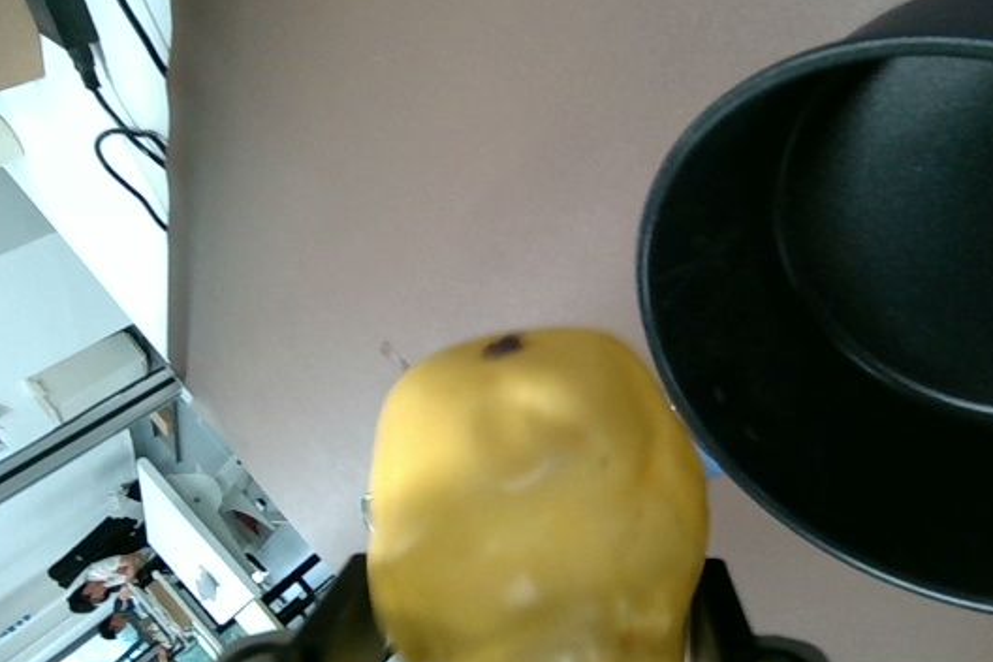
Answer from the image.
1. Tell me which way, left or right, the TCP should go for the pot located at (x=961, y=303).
right
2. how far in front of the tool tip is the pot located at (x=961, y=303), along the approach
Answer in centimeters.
10.2 centimeters
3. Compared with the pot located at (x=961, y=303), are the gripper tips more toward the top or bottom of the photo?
bottom
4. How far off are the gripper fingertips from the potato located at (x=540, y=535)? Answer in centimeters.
3.4 centimeters
